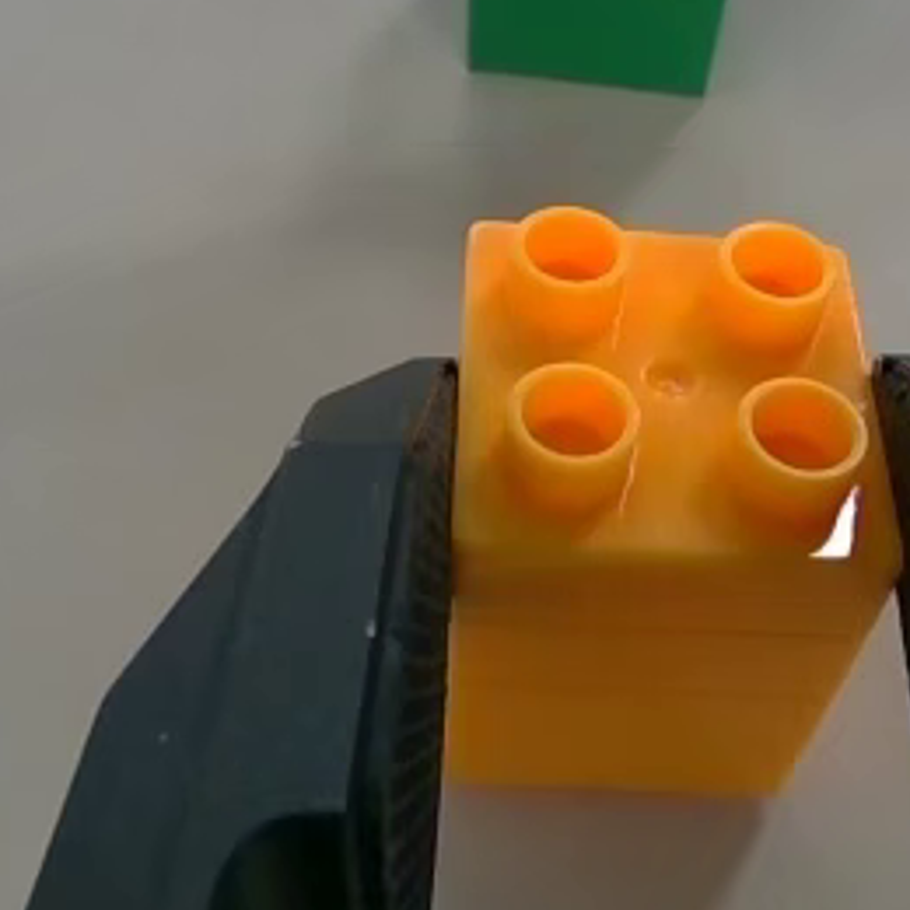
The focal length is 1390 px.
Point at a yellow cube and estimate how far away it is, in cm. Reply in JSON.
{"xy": [666, 491], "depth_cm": 9.4}
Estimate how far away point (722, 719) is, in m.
0.112
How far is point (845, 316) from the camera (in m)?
0.107
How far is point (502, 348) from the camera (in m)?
0.103
